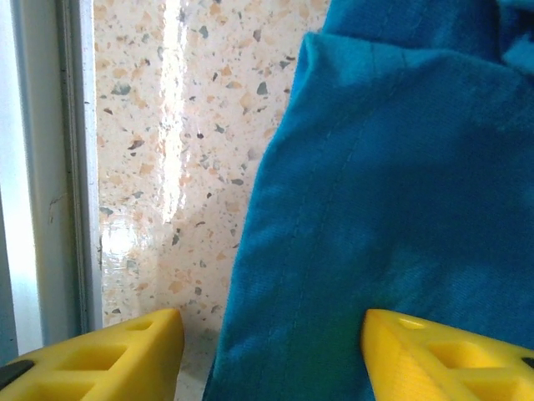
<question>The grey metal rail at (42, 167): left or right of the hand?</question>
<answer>left</answer>
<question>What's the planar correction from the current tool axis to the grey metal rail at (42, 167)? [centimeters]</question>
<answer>left 6.4 cm, up 4.2 cm</answer>
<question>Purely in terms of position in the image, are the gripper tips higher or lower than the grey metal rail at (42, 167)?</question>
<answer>lower</answer>
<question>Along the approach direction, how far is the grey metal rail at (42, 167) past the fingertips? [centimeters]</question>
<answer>1.6 cm</answer>
